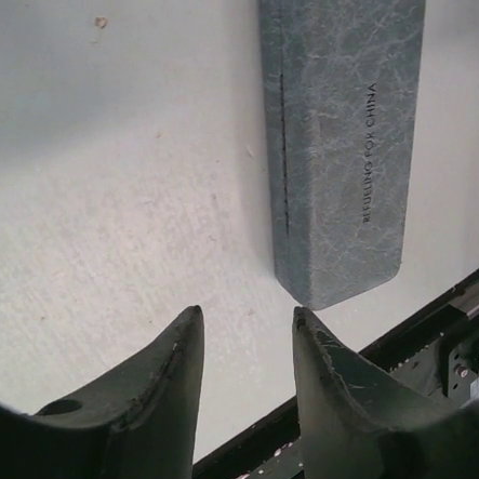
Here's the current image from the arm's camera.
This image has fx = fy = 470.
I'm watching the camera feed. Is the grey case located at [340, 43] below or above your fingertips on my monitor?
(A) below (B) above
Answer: B
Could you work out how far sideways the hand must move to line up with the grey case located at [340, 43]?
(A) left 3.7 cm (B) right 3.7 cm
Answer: B
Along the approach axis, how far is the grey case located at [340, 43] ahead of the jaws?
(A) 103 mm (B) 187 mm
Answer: A
